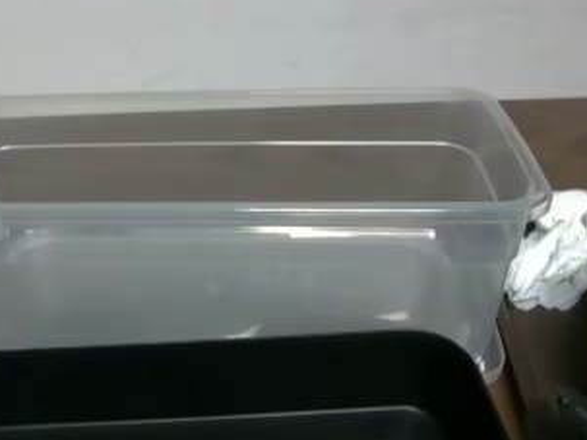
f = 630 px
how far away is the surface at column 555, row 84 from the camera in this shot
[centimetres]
61.1 cm
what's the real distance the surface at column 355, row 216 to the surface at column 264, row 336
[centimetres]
8.4 cm
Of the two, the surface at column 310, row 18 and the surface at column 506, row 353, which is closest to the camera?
the surface at column 506, row 353
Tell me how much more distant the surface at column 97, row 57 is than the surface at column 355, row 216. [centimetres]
30.9 cm
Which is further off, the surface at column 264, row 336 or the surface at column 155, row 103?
the surface at column 155, row 103
